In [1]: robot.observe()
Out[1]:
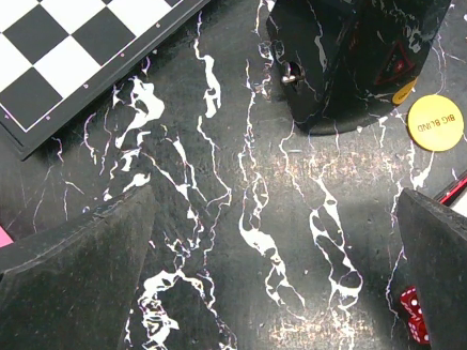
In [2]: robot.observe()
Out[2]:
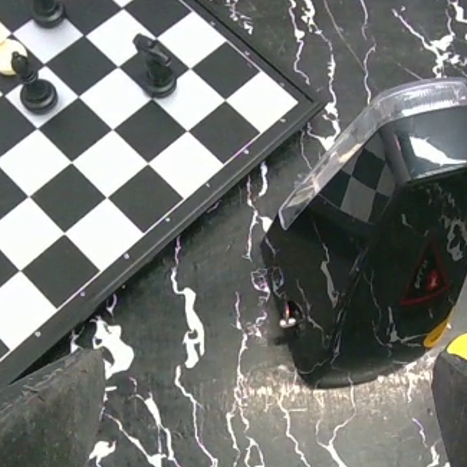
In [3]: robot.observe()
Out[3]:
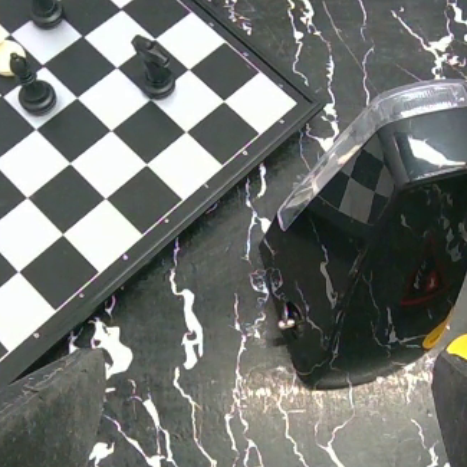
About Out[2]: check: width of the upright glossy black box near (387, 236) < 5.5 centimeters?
no
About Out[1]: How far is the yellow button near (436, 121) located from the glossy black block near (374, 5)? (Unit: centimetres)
17.8 centimeters
